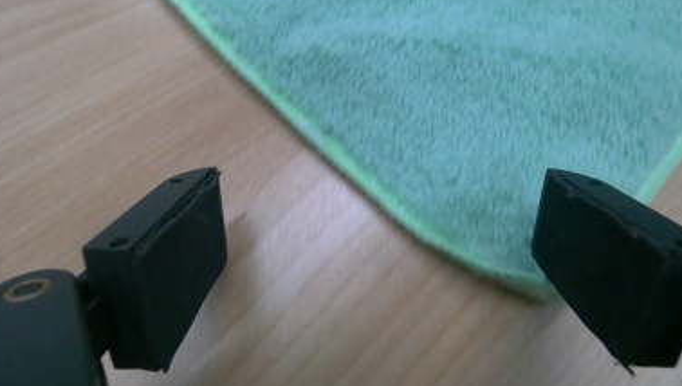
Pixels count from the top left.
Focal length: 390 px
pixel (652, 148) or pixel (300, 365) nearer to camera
Pretty sure it's pixel (300, 365).
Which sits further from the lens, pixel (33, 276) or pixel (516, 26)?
The more distant is pixel (516, 26).
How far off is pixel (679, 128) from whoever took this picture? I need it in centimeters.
12.7 cm, roughly.
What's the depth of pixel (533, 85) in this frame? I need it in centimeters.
Close to 13.1 cm.
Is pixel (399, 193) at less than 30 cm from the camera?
Yes
